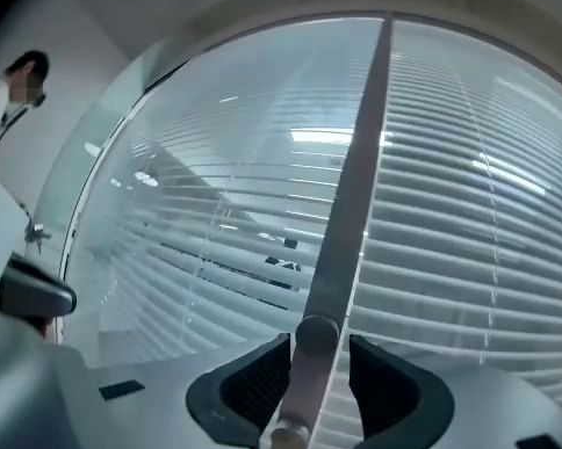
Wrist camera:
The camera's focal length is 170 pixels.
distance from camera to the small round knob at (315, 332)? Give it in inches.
Roughly 4.1 inches.

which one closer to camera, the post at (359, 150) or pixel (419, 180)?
Pixel (419, 180).

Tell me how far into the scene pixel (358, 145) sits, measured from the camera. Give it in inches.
Roughly 6.7 inches.

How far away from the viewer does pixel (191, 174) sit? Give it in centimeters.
Roughly 29.3 centimeters.

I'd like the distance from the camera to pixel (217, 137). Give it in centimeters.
Roughly 29.8 centimeters.

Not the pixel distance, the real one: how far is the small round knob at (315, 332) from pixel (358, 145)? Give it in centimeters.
Roughly 18.2 centimeters.

